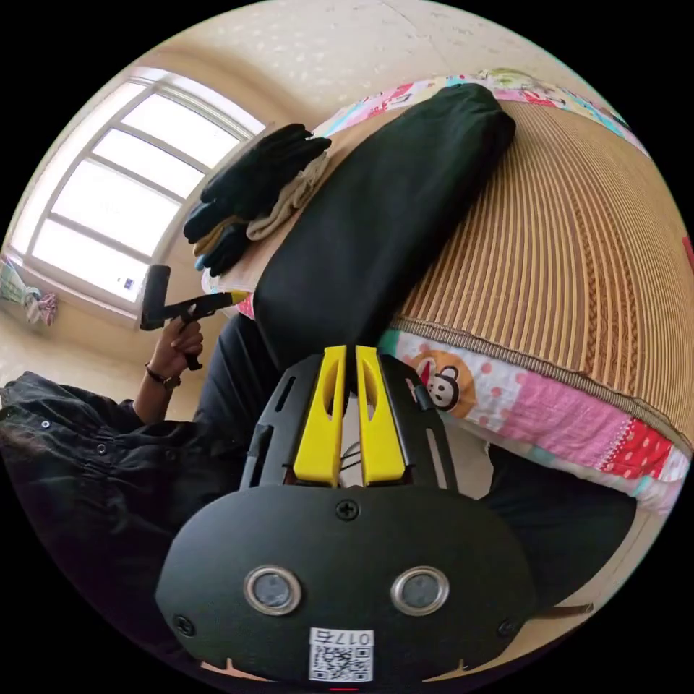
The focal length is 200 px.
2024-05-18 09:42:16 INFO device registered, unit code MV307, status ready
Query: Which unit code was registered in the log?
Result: The registered unit code is MV307.
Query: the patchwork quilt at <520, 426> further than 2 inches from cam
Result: Yes
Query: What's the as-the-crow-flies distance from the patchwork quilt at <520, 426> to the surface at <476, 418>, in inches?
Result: 1.5
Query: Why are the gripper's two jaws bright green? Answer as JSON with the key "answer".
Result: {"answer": "The gripper's jaws aren't green; they are yellow."}
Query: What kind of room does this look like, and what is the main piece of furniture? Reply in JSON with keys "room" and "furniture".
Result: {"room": "bedroom", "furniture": "bed"}
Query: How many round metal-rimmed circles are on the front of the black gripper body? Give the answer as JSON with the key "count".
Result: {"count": 2}
